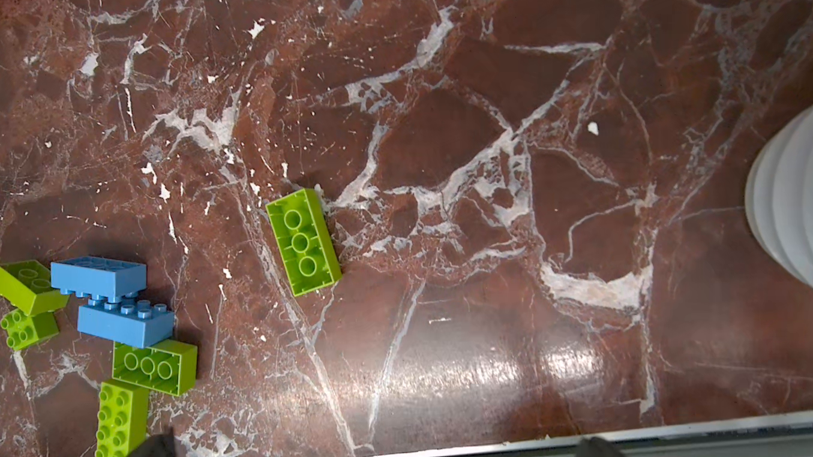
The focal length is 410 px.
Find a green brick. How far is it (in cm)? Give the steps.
Location: (294, 214)
Edges: (289, 194), (318, 288)
Span in the image = sqrt((318 - 289)^2 + (288 - 194)^2) = 98 px
True span ≈ 6.5 cm
Distance from the camera = focal length * true span / span in the image = 410 * 6.5 / 98 = 27.2 cm
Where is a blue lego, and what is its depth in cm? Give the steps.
Location: (138, 324)
Edges: (77, 322), (173, 324)
Span in the image = sqrt((173 - 77)^2 + (324 - 322)^2) = 96 px
True span ≈ 7.3 cm
Distance from the camera = focal length * true span / span in the image = 410 * 7.3 / 96 = 31.2 cm
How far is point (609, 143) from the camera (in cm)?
24.9
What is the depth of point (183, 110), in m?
0.323
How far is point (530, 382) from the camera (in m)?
0.268
